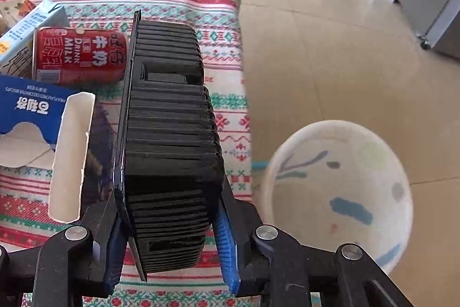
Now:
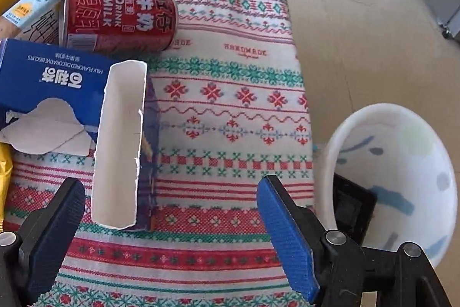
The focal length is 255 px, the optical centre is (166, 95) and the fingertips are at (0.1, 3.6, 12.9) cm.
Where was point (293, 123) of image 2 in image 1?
[233, 142]
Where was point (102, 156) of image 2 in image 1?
[58, 170]
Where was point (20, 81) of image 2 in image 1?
[0, 108]
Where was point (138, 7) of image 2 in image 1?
[93, 46]
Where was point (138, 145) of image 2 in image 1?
[83, 160]
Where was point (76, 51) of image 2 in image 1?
[43, 83]
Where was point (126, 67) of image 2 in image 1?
[78, 98]
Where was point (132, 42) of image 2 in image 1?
[90, 75]
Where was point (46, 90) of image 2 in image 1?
[20, 116]
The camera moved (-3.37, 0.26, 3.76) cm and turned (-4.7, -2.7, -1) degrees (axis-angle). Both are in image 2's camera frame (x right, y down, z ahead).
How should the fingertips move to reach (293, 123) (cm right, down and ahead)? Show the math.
In image 1: (233, 142)
Lens distortion: too large to triangulate
Depth by eye ≈ 19.7 cm
Right of the camera ≈ 10.8 cm
Down from the camera ≈ 2.4 cm
Offset = (right, down, depth) - fingertips = (10.8, 2.4, 19.7) - (0.1, 3.6, 12.9) = (10.7, -1.2, 6.8) cm
Would closing now pinch that exact spot? no
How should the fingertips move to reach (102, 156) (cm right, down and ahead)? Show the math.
In image 1: (58, 170)
Lens distortion: too large to triangulate
Depth by eye ≈ 12.4 cm
Right of the camera ≈ -3.3 cm
Down from the camera ≈ 3.1 cm
Offset = (right, down, depth) - fingertips = (-3.3, 3.1, 12.4) - (0.1, 3.6, 12.9) = (-3.4, -0.5, -0.5) cm
Would closing now pinch that exact spot? maybe
